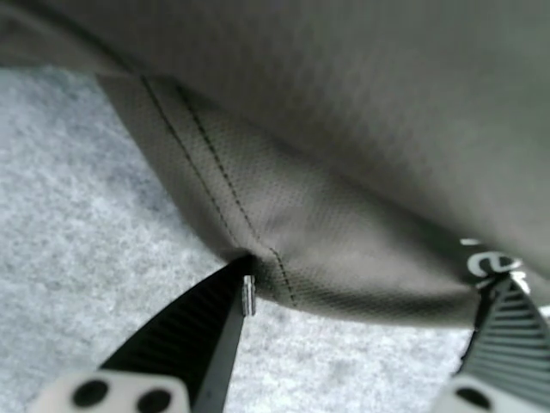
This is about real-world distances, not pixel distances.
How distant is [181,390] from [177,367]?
0.012 m

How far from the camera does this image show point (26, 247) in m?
0.127

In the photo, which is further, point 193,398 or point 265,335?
point 265,335

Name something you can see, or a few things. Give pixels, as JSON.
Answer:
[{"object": "shirt", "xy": [344, 172]}]

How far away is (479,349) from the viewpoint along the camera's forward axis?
83 millimetres

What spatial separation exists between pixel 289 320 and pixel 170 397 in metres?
0.076

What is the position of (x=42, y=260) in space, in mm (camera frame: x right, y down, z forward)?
(-75, 19, 130)

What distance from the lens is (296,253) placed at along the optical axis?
120 millimetres

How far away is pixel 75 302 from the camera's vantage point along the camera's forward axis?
141mm

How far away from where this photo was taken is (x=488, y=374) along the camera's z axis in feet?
0.255

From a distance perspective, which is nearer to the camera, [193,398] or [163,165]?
[193,398]

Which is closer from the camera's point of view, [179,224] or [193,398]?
[193,398]

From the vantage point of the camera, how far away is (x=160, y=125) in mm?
102

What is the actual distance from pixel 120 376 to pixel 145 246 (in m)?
0.055

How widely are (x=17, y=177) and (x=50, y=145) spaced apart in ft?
0.052

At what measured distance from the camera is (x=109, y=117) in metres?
0.101

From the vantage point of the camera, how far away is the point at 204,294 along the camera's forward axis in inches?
4.10

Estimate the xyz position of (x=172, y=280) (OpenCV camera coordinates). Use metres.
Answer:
(-0.033, 0.026, 0.133)
